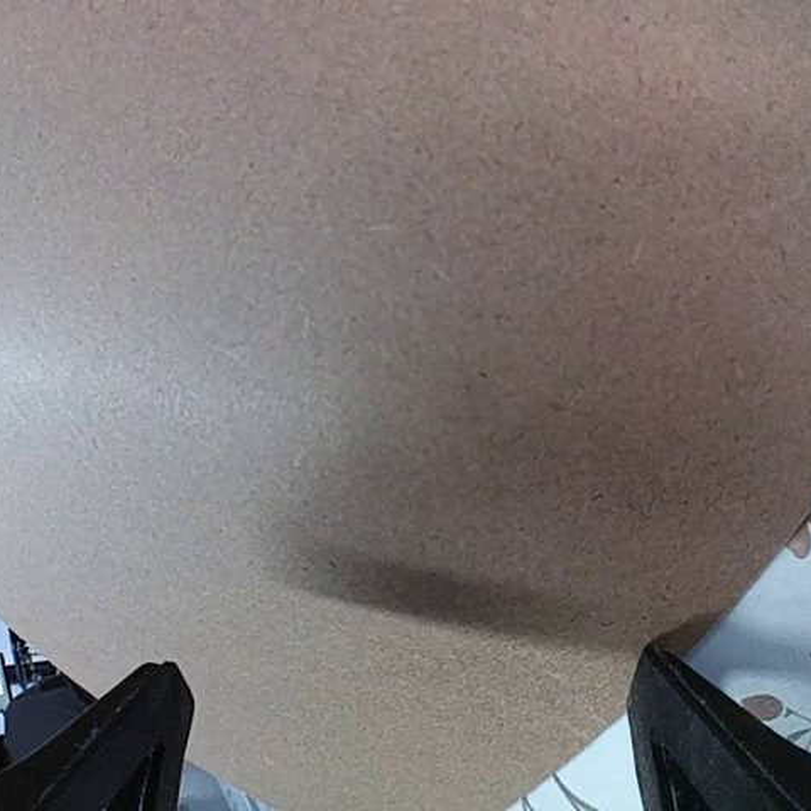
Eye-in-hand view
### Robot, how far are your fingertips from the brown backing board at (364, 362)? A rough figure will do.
around 6 centimetres

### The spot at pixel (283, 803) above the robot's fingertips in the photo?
no

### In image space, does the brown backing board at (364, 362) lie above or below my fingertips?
above

